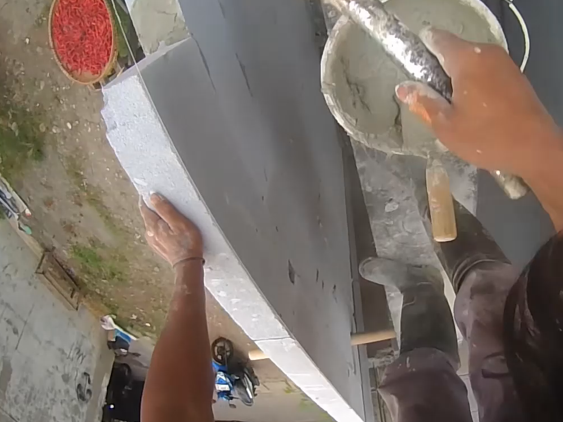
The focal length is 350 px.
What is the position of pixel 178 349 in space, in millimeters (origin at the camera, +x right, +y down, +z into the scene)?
(-135, 165, 393)

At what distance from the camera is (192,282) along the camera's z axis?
0.502m

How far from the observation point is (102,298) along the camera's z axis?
5.439 m

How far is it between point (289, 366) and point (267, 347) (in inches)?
4.29

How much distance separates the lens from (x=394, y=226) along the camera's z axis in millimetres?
925

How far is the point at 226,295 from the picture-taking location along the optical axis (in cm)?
65.8

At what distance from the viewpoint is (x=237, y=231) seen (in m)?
0.599

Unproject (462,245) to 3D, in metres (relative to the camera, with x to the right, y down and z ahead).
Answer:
(0.302, 0.059, 0.529)

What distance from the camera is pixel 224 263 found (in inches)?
23.38

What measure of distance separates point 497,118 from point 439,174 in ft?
0.990

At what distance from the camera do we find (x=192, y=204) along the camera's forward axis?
1.694 ft

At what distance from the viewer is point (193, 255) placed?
1.731 feet

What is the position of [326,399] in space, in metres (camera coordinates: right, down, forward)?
(0.122, 0.632, 1.045)

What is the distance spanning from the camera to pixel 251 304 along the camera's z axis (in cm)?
67.1
